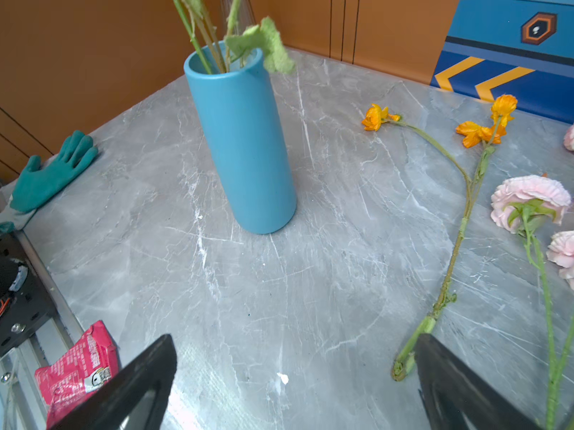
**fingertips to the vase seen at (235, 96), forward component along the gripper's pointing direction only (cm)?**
The vase seen at (235, 96) is 16.2 cm ahead.

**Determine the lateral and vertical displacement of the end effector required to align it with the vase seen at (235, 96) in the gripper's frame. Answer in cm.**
Aligning the claw with the vase seen at (235, 96) in gripper coordinates takes 4.8 cm left and 7.4 cm up.

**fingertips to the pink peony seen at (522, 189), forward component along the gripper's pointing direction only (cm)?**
The pink peony seen at (522, 189) is 21.4 cm ahead.

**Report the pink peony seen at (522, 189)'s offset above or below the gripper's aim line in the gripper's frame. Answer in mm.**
In the gripper frame, the vertical correction needed to align with the pink peony seen at (522, 189) is 28 mm down.

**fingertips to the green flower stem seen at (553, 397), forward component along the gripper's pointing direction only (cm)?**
The green flower stem seen at (553, 397) is 6.2 cm ahead.

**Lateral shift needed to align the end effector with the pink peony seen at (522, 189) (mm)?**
Something like 286 mm right.

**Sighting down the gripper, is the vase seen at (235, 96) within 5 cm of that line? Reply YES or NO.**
NO

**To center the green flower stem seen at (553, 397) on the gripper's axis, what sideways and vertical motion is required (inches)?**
The in-plane displacement from the gripper axis to the green flower stem seen at (553, 397) amounts to 9.5 in right and 6.4 in down.

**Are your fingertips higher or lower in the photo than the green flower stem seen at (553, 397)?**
The fingertips are higher in the photo.

